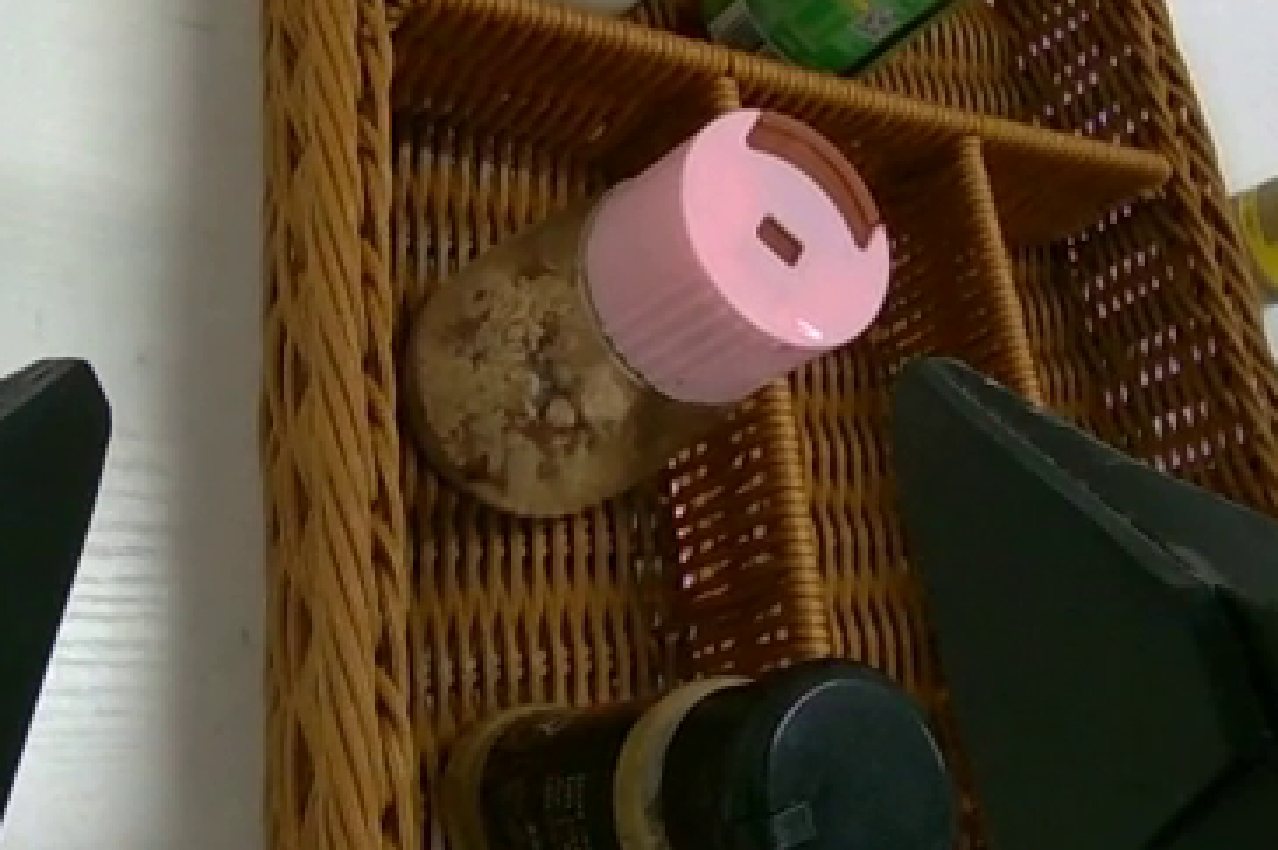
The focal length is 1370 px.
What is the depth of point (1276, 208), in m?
0.49
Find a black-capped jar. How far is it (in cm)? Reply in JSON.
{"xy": [782, 799], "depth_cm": 19.7}
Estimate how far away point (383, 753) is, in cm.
23.1
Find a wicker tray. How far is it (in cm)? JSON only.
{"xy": [439, 106], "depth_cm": 34.0}
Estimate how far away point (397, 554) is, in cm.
24.4
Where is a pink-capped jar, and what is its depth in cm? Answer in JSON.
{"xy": [596, 341], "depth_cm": 25.8}
